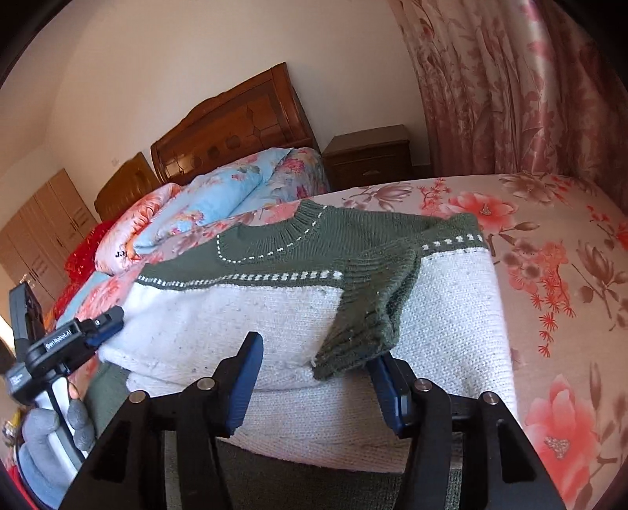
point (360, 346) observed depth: 9.8 cm
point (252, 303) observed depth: 17.5 cm
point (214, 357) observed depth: 15.2 cm
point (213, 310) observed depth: 18.4 cm
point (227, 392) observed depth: 7.1 cm
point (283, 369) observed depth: 12.6 cm
